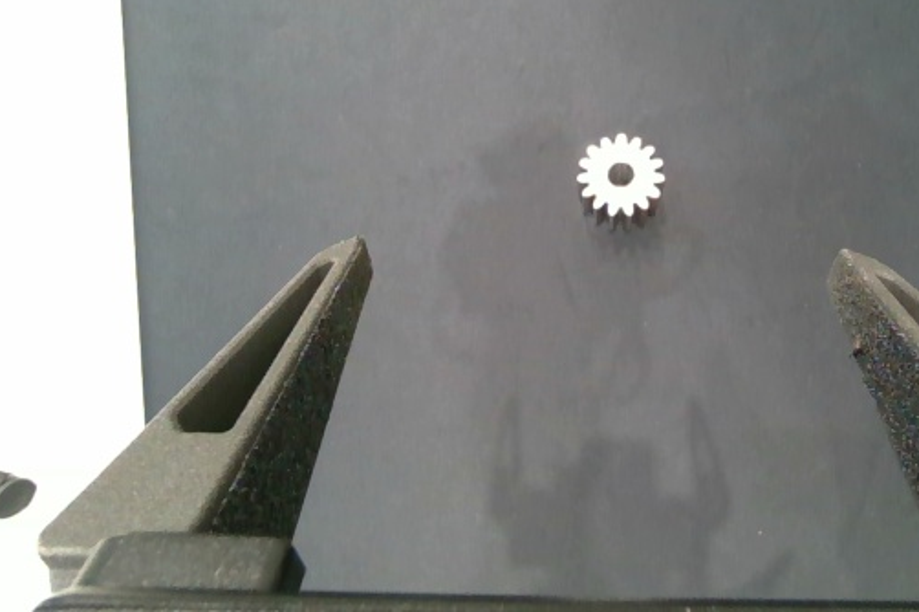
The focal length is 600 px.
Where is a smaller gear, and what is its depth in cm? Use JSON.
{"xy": [621, 180], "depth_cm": 36.8}
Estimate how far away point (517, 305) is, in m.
0.369
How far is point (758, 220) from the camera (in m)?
0.369
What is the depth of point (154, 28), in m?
0.433
